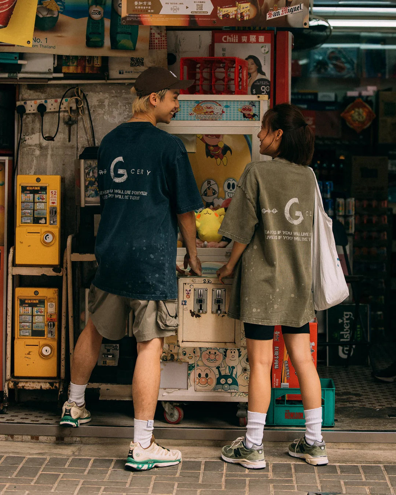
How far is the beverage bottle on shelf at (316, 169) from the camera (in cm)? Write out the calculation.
Edge pixels: (318, 160), (317, 179)
True size ≈ 22.7 cm
Size in pixels = √((318 - 317)² + (179 - 160)²) = 19 px
Focal length ≈ 590 px
Distance from the camera = focal length × true size / size in pixels = 590 × 22.7 / 19 = 704.9 cm
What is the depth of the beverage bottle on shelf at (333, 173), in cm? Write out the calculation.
Edge pixels: (333, 161), (333, 181)
True size ≈ 23.2 cm
Size in pixels = 181 - 161 = 20 px
Distance from the camera = focal length × true size / size in pixels = 590 × 23.2 / 20 = 684.4 cm
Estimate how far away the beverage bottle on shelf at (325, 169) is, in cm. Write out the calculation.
Edge pixels: (324, 159), (324, 180)
True size ≈ 25.2 cm
Size in pixels = 180 - 159 = 21 px
Distance from the camera = focal length × true size / size in pixels = 590 × 25.2 / 21 = 708.0 cm
